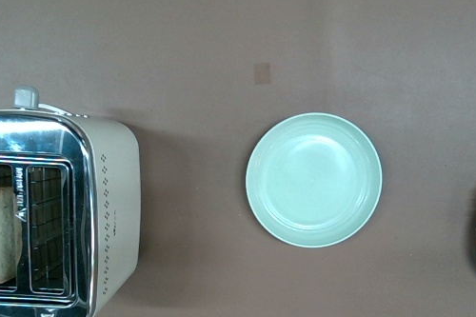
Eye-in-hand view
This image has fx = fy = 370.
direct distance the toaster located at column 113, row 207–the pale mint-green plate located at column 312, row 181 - 28.3 centimeters.
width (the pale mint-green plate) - 19.9 centimeters.
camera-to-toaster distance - 43.8 centimeters.
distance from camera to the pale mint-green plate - 55.4 centimeters.
